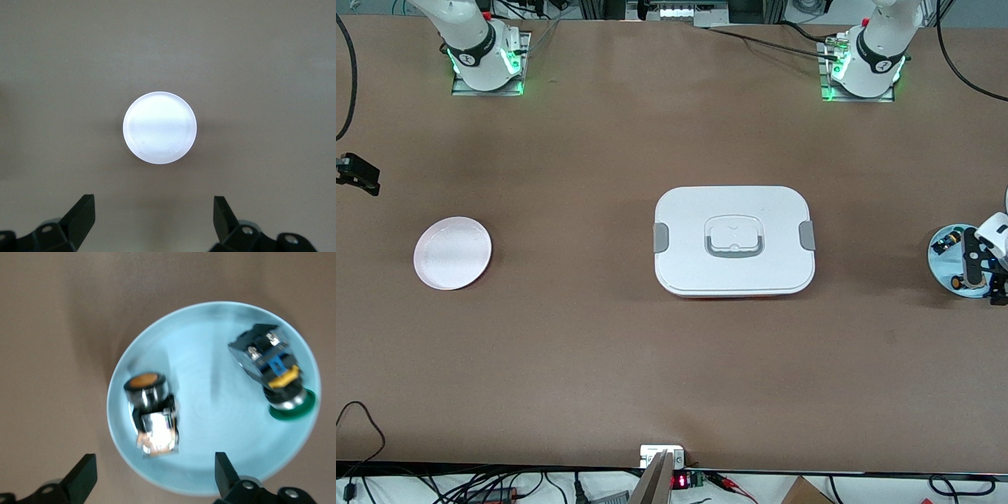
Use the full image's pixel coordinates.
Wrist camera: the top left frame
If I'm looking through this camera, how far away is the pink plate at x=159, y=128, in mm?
~526mm

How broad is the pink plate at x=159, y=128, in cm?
~18.6cm

